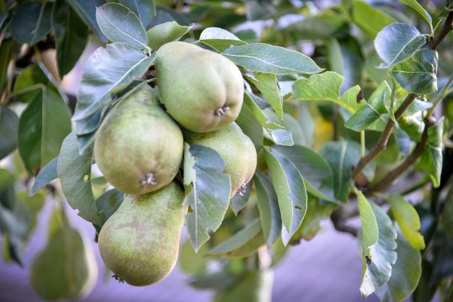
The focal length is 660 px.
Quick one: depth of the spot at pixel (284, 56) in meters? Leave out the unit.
0.563

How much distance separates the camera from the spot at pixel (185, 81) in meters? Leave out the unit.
0.512

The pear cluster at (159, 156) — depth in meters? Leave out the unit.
0.506

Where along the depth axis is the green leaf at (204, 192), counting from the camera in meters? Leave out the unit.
0.531

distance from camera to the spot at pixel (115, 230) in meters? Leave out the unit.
0.544

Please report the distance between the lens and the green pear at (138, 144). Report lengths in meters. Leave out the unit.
0.501

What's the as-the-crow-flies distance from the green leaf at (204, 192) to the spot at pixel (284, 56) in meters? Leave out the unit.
0.136

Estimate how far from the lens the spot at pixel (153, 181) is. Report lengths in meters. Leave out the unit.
0.517

